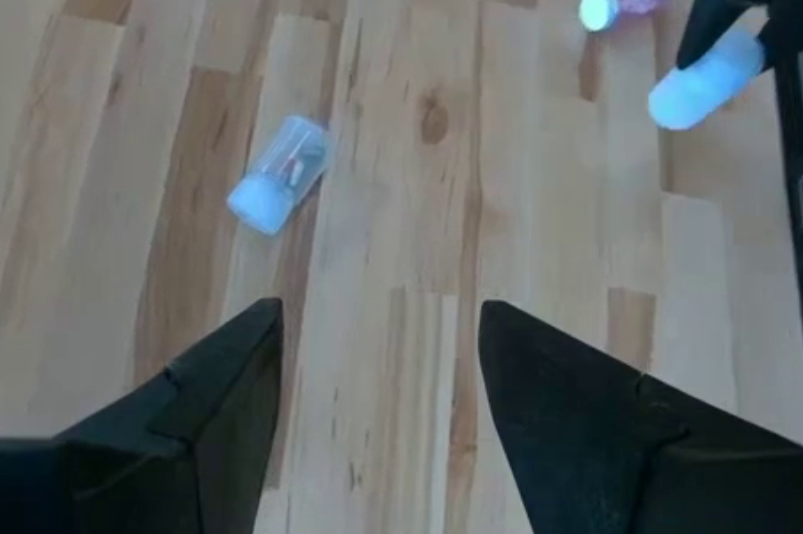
[request] How broad is the small white-capped bottle at <286, 171>? Roughly is fine.
[reply] approximately 32 mm
[request] Along its longest axis, how long is the small white-capped bottle at <286, 171>? Roughly is fine.
[reply] approximately 67 mm
